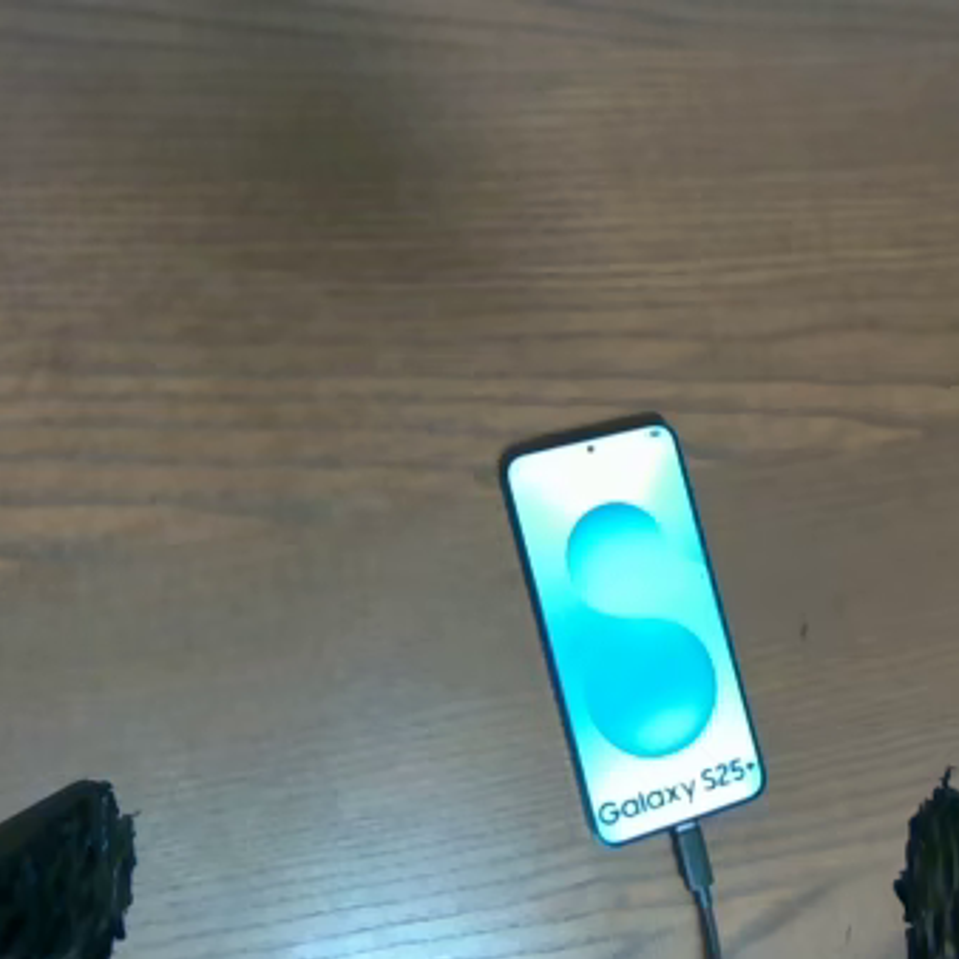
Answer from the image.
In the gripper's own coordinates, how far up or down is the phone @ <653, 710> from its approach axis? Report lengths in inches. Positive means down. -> 6.3
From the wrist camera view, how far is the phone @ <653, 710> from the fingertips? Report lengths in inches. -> 11.0
